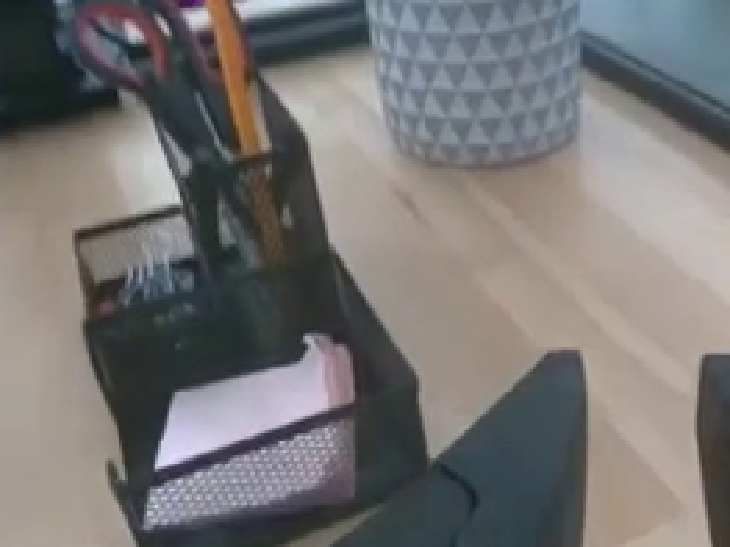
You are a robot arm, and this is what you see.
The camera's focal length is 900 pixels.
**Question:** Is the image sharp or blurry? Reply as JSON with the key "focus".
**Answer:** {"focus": "blurry"}

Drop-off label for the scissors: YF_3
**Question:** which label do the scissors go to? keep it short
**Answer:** Label YF_3

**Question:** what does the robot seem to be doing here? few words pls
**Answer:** Possibly tidying a desk organizer

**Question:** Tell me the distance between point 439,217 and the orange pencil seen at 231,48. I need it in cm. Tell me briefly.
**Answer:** The distance separating point 439,217 and the orange pencil seen at 231,48 is roughly 15.8 centimetres.

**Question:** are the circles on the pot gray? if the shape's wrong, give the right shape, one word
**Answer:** Triangles

